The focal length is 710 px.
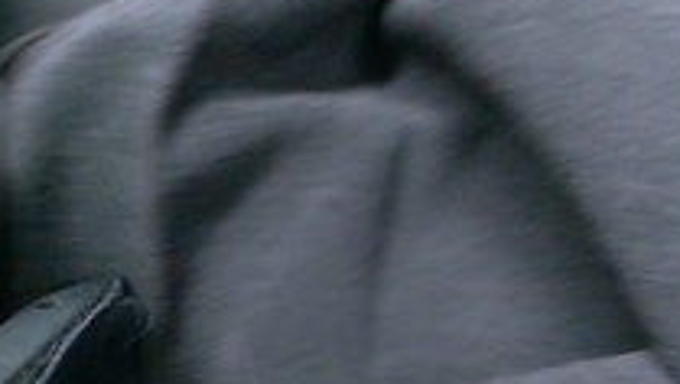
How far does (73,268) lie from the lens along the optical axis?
9.7 cm

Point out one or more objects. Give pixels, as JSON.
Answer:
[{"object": "garment", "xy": [447, 180]}]

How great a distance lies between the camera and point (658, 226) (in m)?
0.07

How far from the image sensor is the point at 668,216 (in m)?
0.07

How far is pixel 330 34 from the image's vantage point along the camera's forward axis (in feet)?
0.38
